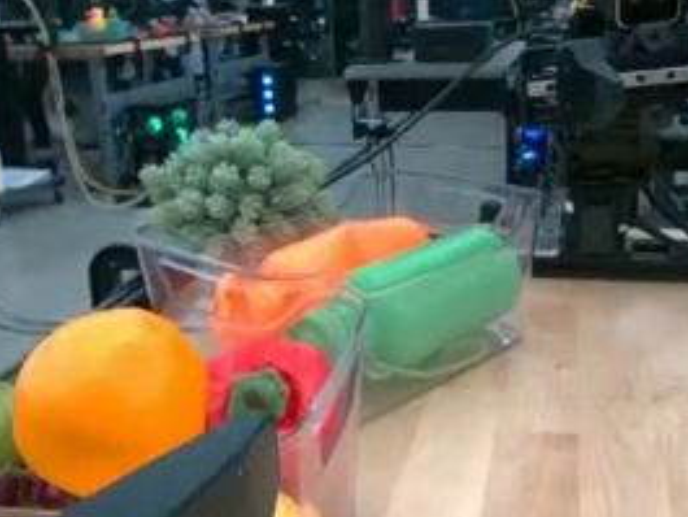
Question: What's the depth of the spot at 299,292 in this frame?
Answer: 56.8 cm

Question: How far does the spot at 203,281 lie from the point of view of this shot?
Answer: 60.3 cm

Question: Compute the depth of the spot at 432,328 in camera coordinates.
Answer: 53.9 cm

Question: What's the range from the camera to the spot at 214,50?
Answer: 537.9 cm

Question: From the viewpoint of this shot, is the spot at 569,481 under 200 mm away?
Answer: no

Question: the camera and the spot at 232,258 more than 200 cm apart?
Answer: no

